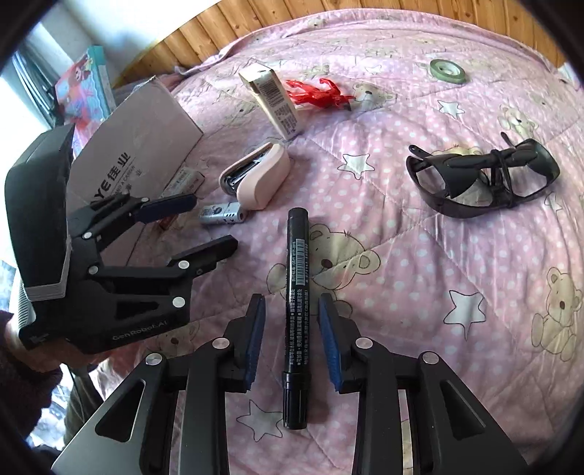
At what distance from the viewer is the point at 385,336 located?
0.103 m

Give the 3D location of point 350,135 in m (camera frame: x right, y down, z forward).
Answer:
(0.053, -0.093, 0.175)

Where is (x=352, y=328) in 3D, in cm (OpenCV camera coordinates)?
(2.7, 3.7, 9.0)

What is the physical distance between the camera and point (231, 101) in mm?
308

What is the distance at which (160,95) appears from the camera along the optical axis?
20.5 centimetres

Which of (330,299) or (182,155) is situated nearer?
(330,299)

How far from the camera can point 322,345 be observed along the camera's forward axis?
114 mm

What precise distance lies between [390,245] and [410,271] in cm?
2.0

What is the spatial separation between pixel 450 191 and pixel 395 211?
0.040 meters

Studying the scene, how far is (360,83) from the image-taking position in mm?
208

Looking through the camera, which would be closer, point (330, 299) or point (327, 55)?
point (330, 299)

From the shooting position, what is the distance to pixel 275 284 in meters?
0.142

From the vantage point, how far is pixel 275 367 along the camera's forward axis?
0.385ft

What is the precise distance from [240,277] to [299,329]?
61 millimetres

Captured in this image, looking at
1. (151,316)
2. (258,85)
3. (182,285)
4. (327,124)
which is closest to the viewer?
(151,316)

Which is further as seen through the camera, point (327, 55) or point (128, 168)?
point (327, 55)

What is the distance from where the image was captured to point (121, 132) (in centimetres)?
18.6

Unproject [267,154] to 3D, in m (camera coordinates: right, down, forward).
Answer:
(-0.017, -0.071, 0.171)

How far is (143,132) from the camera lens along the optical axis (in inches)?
8.35

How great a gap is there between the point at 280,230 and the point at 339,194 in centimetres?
4.9

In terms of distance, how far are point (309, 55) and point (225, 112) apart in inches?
7.64

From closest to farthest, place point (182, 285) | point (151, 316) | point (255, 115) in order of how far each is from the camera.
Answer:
1. point (151, 316)
2. point (182, 285)
3. point (255, 115)

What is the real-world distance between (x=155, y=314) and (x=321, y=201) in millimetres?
128
